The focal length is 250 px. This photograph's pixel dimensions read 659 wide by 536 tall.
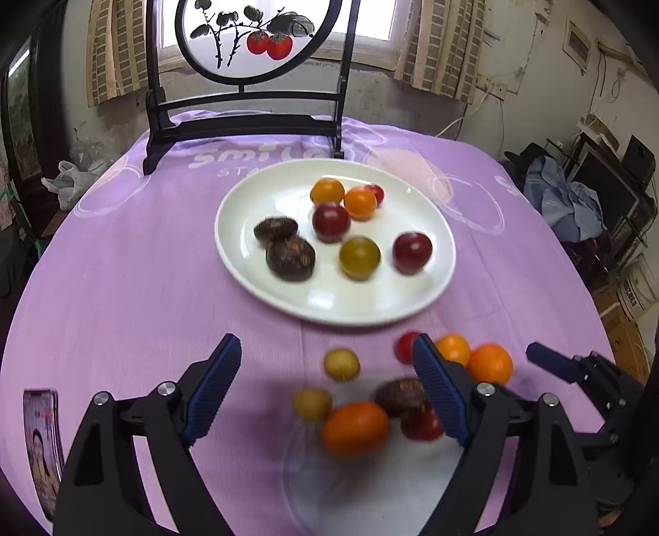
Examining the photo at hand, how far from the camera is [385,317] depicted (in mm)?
181

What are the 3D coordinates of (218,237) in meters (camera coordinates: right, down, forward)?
(-0.097, -0.031, 0.215)

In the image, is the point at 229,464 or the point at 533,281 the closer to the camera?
the point at 229,464

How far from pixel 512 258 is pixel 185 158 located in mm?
562

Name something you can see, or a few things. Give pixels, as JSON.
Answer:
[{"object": "round painted screen", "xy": [246, 37]}, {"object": "white plate", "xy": [246, 271]}, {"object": "phone", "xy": [41, 429]}]

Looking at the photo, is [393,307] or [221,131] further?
[221,131]

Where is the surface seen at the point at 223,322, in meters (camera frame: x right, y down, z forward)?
(-0.088, 0.044, 0.202)

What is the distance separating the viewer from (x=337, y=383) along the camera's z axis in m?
0.182

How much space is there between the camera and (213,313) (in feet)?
0.673

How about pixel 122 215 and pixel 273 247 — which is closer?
pixel 273 247

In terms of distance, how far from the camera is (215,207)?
0.289m

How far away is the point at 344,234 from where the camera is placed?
0.255m

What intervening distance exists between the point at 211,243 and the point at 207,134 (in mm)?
271

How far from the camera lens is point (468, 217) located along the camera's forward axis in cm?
33.4

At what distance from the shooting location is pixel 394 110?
904 mm

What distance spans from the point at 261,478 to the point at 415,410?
117mm

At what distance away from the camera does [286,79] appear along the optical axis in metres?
0.783

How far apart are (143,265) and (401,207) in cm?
32.2
